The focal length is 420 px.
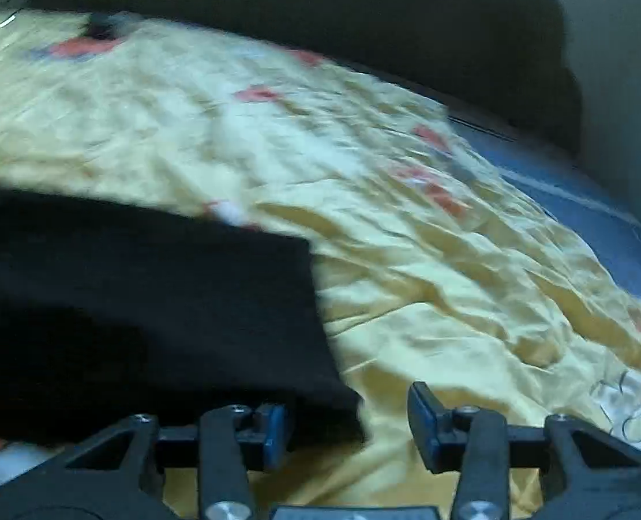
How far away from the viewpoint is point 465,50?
4.243 feet

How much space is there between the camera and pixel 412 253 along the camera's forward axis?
11.36 inches

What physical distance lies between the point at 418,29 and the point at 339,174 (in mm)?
1113

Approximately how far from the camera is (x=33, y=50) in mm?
421

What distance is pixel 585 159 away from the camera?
164.8 centimetres

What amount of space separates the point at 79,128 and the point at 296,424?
0.285 m

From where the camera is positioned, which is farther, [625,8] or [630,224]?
[625,8]

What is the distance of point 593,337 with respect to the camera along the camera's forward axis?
31.2cm

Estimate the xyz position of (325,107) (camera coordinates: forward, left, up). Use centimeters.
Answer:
(52.1, -0.4, 19.2)

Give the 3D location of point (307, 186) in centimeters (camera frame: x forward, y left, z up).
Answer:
(32.3, 1.0, 5.6)

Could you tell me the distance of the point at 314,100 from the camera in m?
0.536

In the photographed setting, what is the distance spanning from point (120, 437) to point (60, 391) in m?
0.068

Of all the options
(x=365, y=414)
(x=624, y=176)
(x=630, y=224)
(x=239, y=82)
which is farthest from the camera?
(x=624, y=176)

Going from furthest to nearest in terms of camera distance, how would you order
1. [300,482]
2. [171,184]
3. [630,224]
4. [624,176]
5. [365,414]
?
[624,176]
[630,224]
[171,184]
[365,414]
[300,482]

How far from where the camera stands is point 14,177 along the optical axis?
0.219m

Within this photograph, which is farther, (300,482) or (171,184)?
(171,184)

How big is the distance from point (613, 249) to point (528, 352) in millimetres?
636

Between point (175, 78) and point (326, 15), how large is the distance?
2.801 ft

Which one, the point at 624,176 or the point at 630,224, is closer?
the point at 630,224

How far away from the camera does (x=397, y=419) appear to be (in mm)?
175

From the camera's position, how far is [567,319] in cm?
32.2

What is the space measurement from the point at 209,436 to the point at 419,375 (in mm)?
138

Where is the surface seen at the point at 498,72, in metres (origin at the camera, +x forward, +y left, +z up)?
(1.379, -0.636, 0.699)
